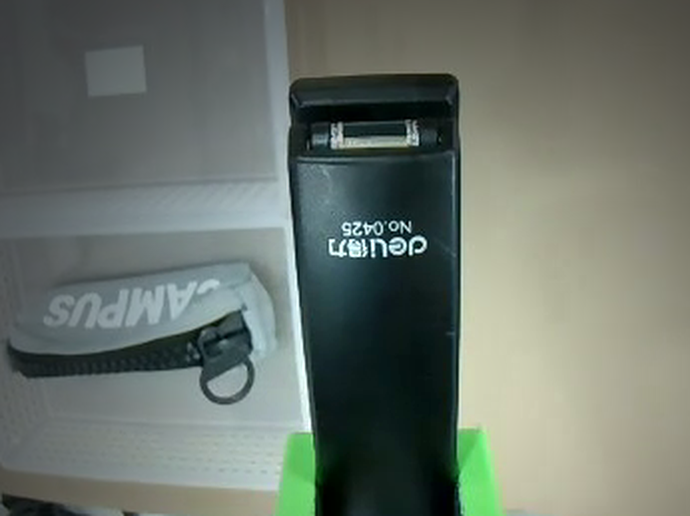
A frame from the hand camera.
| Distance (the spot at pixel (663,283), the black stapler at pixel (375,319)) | 472mm |
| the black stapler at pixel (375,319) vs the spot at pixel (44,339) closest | the black stapler at pixel (375,319) |
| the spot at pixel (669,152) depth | 488mm |
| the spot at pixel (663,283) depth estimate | 518mm |
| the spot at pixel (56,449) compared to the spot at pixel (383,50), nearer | the spot at pixel (383,50) |
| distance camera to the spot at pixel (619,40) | 470mm |
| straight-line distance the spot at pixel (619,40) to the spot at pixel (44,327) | 482mm |
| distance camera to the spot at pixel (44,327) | 538mm |
